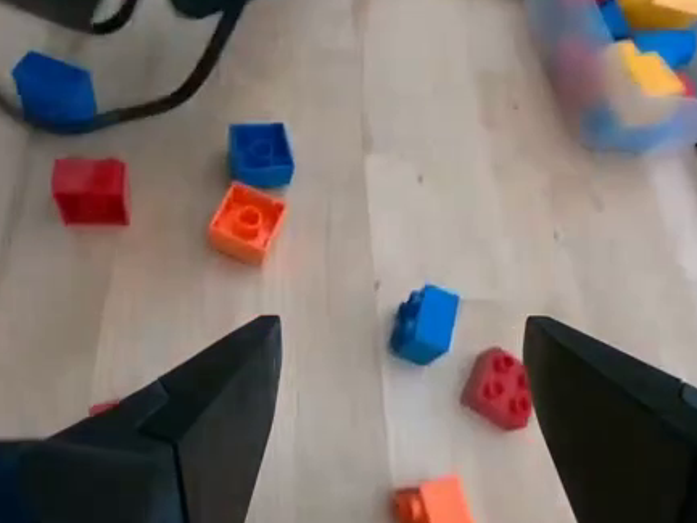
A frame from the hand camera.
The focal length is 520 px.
The gripper lines up with the orange block @ (248, 216) by moving to the left.
Compared with the small blue plastic brick @ (424, 325), the jaws are further to the left in the image.
In image terms, the vertical direction the orange block @ (248, 216) must move to reach the small blue plastic brick @ (424, 325) is down.
